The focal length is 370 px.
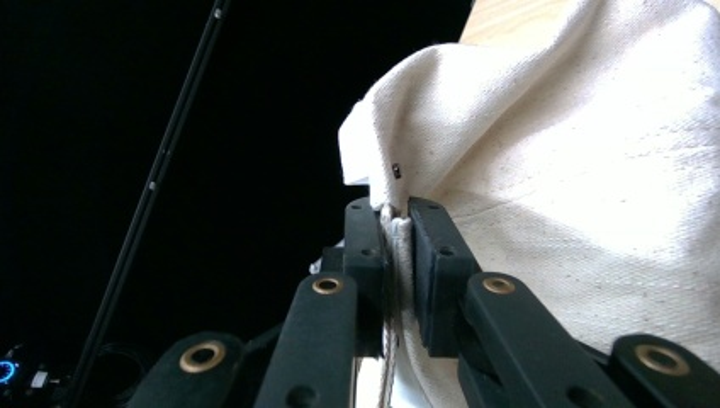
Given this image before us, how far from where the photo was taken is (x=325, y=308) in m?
0.065

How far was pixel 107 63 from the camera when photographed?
937 millimetres

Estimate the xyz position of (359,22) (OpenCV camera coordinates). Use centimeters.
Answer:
(-0.1, -57.9, 118.1)

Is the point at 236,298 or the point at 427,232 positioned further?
the point at 236,298

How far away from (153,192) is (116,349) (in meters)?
0.484

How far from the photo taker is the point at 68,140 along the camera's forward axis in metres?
0.939

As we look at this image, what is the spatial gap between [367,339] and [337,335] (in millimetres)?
29

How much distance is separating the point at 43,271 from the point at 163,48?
677 mm

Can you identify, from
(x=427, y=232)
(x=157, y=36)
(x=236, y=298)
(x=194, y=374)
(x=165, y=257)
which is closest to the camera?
(x=194, y=374)

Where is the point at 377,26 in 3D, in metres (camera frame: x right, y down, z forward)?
(0.061, -0.582, 1.210)

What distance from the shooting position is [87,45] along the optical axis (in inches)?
35.97

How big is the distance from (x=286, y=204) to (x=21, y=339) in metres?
0.795

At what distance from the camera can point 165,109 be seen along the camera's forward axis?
1.010 meters

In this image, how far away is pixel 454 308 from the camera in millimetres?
80

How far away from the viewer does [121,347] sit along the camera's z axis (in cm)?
108.7

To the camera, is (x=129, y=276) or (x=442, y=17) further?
(x=442, y=17)

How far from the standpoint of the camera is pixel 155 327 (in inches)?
44.08
